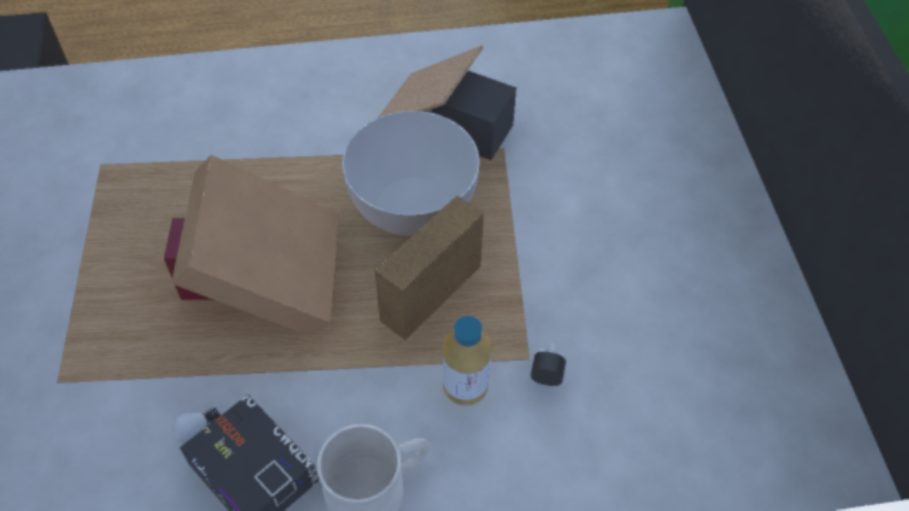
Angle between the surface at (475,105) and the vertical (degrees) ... 90
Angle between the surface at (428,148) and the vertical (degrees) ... 27
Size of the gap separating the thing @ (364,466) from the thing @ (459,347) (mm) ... 75
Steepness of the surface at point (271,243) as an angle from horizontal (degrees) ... 39
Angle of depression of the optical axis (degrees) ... 55
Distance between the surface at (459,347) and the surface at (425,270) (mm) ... 106
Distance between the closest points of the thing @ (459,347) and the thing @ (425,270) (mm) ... 65
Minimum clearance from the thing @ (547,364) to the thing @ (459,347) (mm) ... 48
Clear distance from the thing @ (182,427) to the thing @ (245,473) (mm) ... 12
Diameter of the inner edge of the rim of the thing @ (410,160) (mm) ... 165
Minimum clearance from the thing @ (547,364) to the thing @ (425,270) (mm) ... 130
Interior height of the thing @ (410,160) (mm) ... 87
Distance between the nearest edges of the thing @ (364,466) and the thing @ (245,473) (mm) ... 9
